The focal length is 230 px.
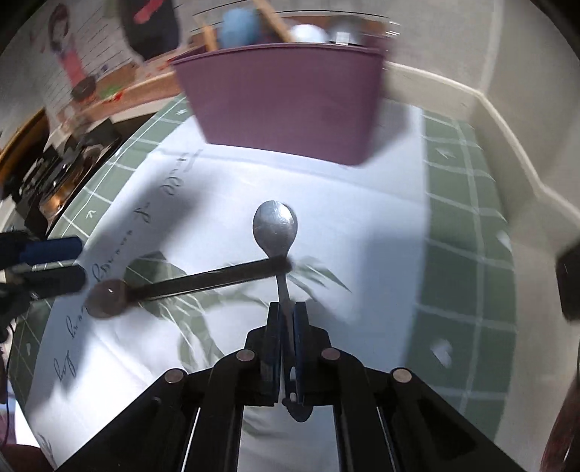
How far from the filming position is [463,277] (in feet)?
0.405

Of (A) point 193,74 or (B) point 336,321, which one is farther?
(A) point 193,74

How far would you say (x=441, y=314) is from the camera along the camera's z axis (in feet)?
0.375

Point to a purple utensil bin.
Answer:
(284, 103)

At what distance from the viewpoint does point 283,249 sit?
15.0 cm

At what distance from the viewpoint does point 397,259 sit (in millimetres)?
139

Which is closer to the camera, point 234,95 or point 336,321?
point 336,321

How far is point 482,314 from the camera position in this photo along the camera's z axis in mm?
106

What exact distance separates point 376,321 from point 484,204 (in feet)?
0.482

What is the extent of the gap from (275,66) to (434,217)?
0.526ft

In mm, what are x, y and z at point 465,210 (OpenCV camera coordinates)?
(145, -24, 151)

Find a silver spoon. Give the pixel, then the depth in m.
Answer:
(275,228), 0.156 m

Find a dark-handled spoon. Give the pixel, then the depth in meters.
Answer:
(199, 282), 0.142 meters

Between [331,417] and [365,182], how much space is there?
16.6 centimetres

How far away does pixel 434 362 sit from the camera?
9.9cm

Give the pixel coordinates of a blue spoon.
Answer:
(237,26)

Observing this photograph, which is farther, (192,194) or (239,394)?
(192,194)

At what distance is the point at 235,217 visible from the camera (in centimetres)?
17.0

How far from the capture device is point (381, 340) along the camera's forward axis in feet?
0.371

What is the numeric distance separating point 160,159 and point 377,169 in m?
0.231

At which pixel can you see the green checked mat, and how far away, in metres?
(466, 228), 0.142 metres

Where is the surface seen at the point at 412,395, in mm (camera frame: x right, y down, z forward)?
(39, 50, 53)

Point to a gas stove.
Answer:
(55, 175)
